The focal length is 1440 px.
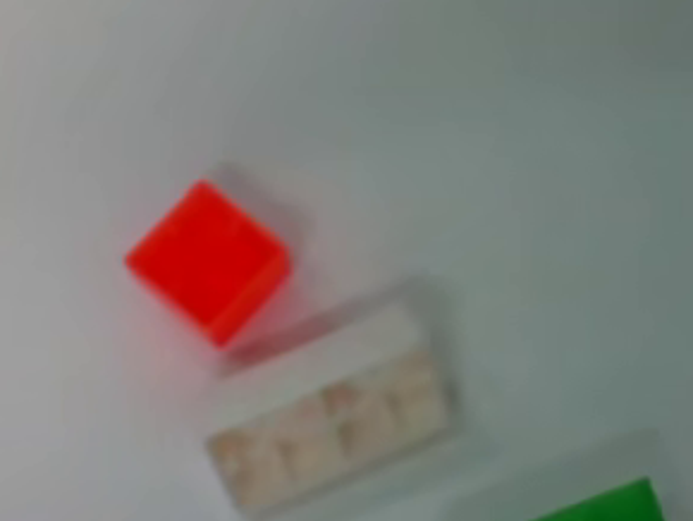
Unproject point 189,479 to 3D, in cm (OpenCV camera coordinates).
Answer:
(-2.1, 3.0, 20.0)

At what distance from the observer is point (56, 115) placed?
0.715 feet

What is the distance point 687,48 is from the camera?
0.709 feet

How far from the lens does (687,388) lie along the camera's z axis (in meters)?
0.20

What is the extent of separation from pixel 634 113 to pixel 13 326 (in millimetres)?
94

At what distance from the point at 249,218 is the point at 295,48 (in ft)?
0.10

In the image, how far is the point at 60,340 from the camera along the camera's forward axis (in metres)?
0.21

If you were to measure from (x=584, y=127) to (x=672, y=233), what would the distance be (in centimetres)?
2.1

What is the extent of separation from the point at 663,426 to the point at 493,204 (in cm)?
4.1

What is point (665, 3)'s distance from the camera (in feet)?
0.72

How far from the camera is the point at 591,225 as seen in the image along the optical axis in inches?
8.19

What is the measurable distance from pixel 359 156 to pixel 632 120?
4.1cm

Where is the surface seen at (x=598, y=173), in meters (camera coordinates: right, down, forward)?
(0.037, -0.013, 0.211)

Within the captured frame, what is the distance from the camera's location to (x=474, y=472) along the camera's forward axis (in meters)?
0.20

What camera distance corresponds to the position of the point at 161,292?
0.20 metres

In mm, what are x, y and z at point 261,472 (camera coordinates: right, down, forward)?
(-11, 29, 197)

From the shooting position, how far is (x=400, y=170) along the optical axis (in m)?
0.21
